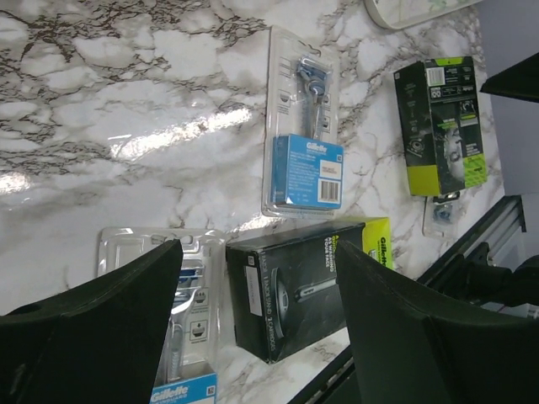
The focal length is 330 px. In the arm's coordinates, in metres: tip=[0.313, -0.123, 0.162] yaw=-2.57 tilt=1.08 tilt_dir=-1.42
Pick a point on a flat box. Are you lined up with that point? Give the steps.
Flat box: at (295, 286)
Where the gripper would land, going straight down: (154, 238)
Gap right in the picture ≈ 0.103 m
Gap up in the picture ≈ -0.043 m
Picture right, in the arm's axes = (cos(yaw), sin(yaw)) = (cos(-2.57), sin(-2.57)) = (-0.841, -0.541)
Picture up, in the arm's axes = (-sin(yaw), cos(yaw)) = (0.541, -0.841)
Move = gap right · picture right + gap up · picture up = 0.103 · (-0.841, -0.541) + (-0.043) · (0.541, -0.841) = (-0.110, -0.020) m
New position = tip + move = (0.313, -0.123) + (-0.110, -0.020) = (0.203, -0.143) m
Distance to move = √((-0.110)² + (-0.020)²) = 0.112 m
Lined up (within 0.02 m)? 0.112 ≥ 0.02, so no
